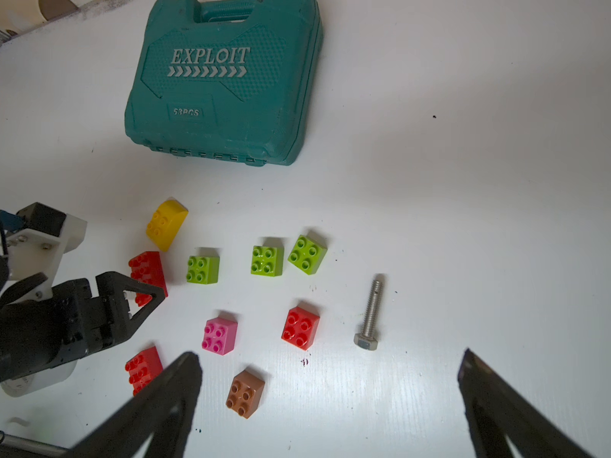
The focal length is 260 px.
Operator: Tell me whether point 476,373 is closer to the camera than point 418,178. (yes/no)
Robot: yes
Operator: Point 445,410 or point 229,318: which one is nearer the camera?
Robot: point 445,410
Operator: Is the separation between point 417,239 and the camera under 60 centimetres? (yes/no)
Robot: yes
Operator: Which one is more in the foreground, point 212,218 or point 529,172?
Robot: point 529,172
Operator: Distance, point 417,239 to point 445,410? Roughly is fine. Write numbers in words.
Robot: sixteen centimetres
